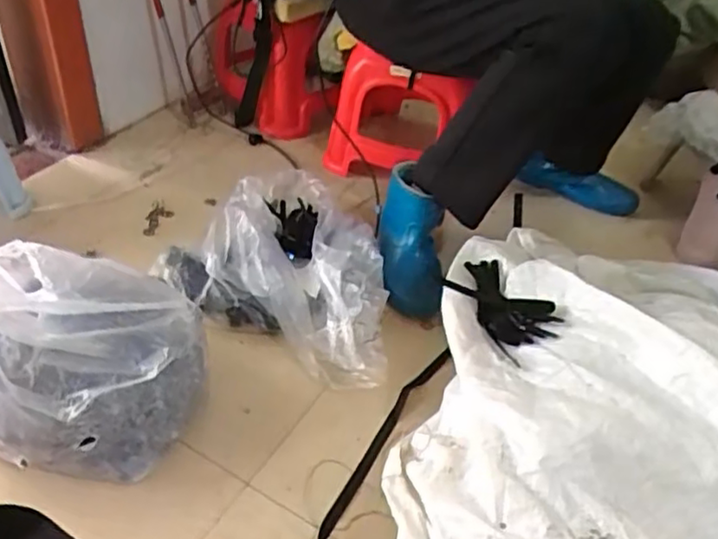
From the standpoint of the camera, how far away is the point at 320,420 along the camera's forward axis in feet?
2.824

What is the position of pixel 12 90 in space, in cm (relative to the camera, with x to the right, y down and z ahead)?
(-67.7, -34.9, 123.7)

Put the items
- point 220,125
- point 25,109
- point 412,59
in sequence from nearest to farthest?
1. point 412,59
2. point 25,109
3. point 220,125

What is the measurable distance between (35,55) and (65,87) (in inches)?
3.06

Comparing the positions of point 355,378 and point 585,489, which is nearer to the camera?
point 585,489

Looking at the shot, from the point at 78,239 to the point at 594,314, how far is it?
86.1 cm

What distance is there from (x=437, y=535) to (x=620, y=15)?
2.030ft

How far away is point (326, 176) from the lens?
4.417ft

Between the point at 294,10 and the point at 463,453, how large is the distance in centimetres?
94.7

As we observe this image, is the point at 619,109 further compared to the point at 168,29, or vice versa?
the point at 168,29

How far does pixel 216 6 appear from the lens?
1.428 meters

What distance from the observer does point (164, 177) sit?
1.324 meters

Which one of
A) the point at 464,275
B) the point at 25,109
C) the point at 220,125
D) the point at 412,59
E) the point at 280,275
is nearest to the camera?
the point at 464,275

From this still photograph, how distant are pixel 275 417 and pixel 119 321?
0.783ft

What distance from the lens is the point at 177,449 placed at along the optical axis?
801mm

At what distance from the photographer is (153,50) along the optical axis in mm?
1410

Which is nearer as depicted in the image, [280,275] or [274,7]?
[280,275]

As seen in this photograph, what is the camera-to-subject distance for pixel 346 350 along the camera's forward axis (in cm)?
85.7

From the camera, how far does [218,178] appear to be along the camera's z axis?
1.293 meters

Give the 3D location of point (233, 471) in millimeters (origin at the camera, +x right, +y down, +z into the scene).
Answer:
(-153, 245, 791)

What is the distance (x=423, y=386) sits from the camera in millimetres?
900

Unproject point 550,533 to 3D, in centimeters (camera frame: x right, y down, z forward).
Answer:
(16.3, 22.6, 57.8)

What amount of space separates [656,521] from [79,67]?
120.8 cm
